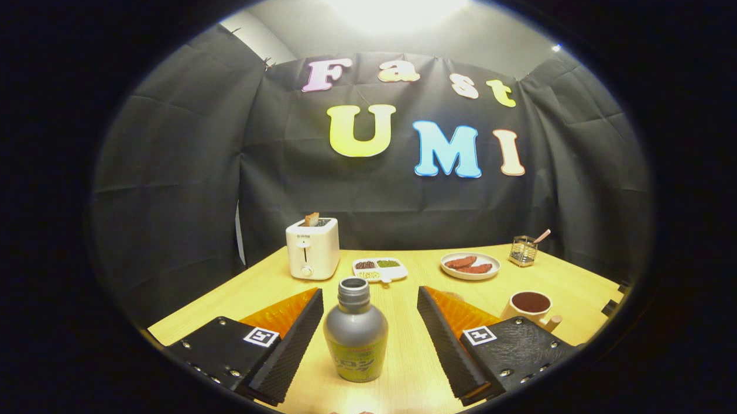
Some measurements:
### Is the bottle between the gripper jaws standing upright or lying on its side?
The bottle is standing upright.

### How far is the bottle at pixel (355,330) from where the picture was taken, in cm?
11.6

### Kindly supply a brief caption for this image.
Gripper approaching a tabletop breakfast arrangement

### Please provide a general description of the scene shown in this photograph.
A wide-angle view shows a light wooden table holding a white toaster, a grey bottle, a divided tray of food, a plate of reddish food, a cup and a small wire basket. The two jaws of a gripper extend from the lower edge on either side of the bottle. Behind the table hangs a dark cloth decorated with large colourful letters.

